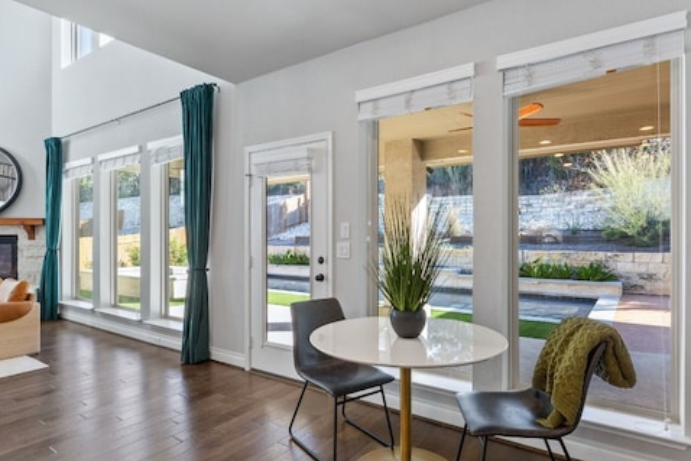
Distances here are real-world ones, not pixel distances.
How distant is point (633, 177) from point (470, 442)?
5.89ft

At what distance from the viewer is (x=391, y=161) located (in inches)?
133

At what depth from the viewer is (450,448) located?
8.24ft

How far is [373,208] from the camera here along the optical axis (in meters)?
3.33

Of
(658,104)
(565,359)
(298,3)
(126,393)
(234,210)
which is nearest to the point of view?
(565,359)

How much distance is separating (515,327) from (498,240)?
0.56 metres

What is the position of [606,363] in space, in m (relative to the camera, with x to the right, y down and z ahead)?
(1.12, 0.57, 1.83)

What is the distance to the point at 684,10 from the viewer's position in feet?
6.97

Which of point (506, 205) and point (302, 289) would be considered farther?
point (302, 289)

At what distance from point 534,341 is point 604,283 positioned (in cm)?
55

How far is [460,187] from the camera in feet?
9.73

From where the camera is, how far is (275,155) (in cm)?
384

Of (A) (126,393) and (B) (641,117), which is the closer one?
(B) (641,117)

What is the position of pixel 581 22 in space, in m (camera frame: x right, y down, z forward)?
(1.31, -1.15, 2.42)

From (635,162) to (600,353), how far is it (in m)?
1.22

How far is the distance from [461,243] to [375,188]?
2.64ft

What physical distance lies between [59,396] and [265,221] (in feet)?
6.97

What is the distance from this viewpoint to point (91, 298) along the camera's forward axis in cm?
632

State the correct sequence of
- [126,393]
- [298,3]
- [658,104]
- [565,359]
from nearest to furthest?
1. [565,359]
2. [658,104]
3. [298,3]
4. [126,393]

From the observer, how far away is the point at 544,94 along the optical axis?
2.64 meters

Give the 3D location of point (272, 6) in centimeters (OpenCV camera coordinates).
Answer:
(-46, -142, 279)

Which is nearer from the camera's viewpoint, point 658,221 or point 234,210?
point 658,221

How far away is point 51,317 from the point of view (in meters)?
6.49
